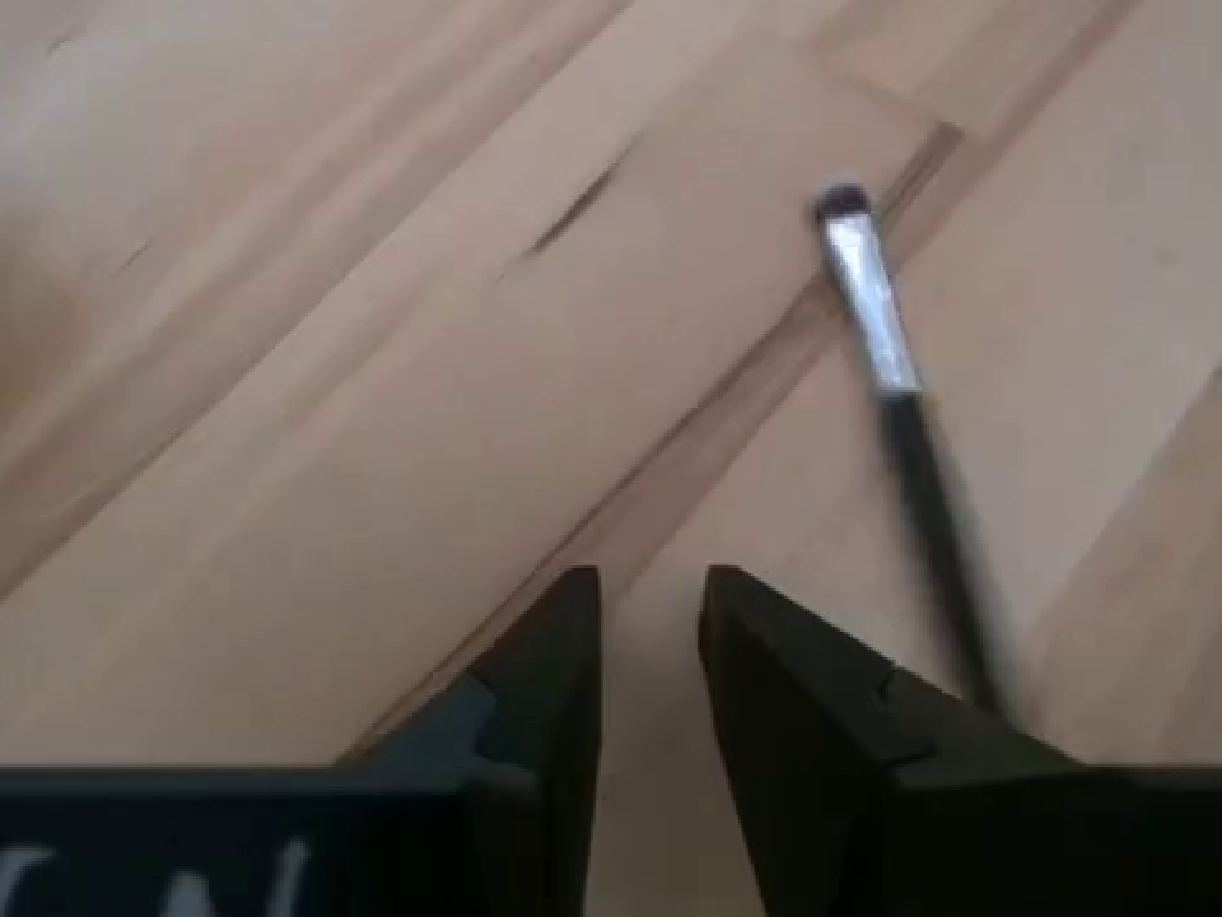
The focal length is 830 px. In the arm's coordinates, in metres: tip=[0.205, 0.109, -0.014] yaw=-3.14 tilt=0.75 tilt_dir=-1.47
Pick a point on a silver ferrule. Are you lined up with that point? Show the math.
Silver ferrule: at (897, 383)
Where the gripper would land, going straight down: (658, 612)
Gap right in the image ≈ 0.035 m
Gap up in the image ≈ 0.032 m
Image right, in the arm's axes = (cos(yaw), sin(yaw)) = (cos(-3.14), sin(-3.14)) = (-1.000, -0.002)
Image up, in the arm's axes = (-sin(yaw), cos(yaw)) = (0.002, -1.000)
Move = gap right × image right + gap up × image up = 0.035 × (-1.000, -0.002) + 0.032 × (0.002, -1.000) = (-0.035, -0.032) m
Target = tip + move = (0.205, 0.109) + (-0.035, -0.032) = (0.170, 0.077) m
Distance to move = √((-0.035)² + (-0.032)²) = 0.047 m
Lined up (within 0.02 m)? 0.047 ≥ 0.02, so no
